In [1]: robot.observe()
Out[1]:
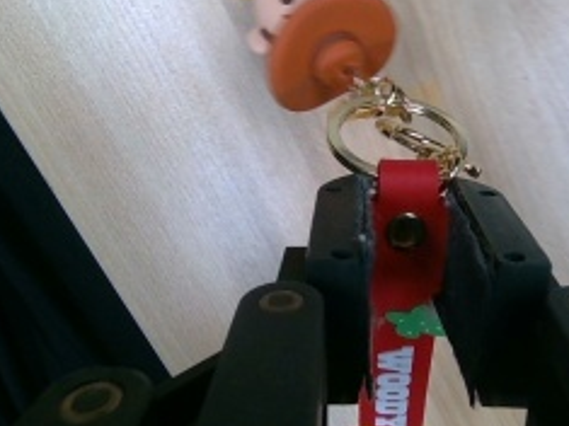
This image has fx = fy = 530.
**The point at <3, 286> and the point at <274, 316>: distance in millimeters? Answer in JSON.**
{"estimate_mm": 237}

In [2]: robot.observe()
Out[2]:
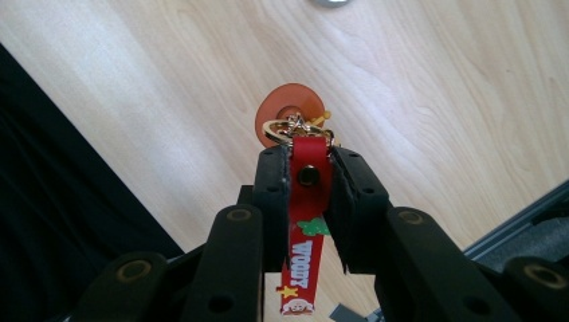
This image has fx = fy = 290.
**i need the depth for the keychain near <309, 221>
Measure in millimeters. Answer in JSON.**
{"estimate_mm": 112}

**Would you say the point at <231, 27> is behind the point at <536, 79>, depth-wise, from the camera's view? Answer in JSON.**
{"estimate": false}

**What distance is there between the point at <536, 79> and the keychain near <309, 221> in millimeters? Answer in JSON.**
{"estimate_mm": 344}

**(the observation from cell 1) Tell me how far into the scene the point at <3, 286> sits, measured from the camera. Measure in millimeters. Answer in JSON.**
{"estimate_mm": 268}

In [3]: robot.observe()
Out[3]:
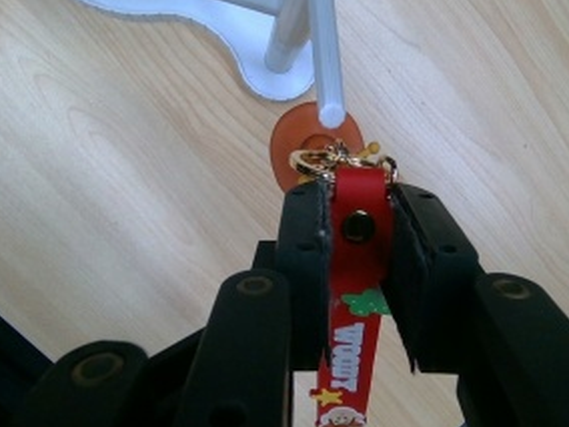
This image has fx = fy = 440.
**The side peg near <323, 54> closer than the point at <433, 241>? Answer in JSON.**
{"estimate": false}

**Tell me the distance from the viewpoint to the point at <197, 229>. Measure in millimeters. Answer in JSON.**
{"estimate_mm": 332}

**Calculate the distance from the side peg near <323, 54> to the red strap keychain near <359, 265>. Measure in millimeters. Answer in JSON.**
{"estimate_mm": 62}

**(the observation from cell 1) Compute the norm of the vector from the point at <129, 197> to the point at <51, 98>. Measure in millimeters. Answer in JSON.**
{"estimate_mm": 46}

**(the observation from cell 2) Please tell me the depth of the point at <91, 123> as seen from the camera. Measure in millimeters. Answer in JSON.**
{"estimate_mm": 270}

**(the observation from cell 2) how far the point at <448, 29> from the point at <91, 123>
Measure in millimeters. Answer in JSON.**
{"estimate_mm": 356}

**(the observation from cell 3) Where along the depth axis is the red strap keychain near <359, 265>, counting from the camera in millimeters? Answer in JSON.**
{"estimate_mm": 106}

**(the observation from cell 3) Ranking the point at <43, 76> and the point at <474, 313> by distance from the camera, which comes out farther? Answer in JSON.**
{"estimate": "point at <43, 76>"}

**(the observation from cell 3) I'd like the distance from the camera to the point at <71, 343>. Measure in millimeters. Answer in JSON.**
{"estimate_mm": 344}

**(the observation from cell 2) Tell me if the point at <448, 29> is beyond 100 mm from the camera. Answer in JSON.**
{"estimate": true}

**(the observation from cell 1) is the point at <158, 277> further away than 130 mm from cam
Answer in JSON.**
{"estimate": true}

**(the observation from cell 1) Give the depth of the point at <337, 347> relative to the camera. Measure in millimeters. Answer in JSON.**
{"estimate_mm": 80}

